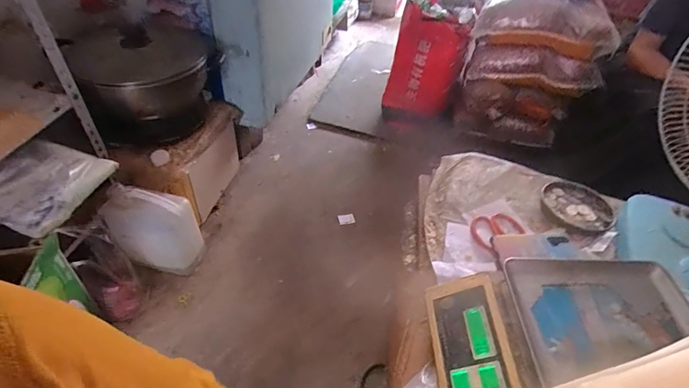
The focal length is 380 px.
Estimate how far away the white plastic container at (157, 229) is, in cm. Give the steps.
Edges: (97, 213), (204, 240)
Physical size ≈ 28.5 cm
Size in the image = √((204 - 97)² + (240 - 213)²) = 110 px
Depth = focal length × physical size / size in the image = 380 × 28.5 / 110 = 98.5 cm
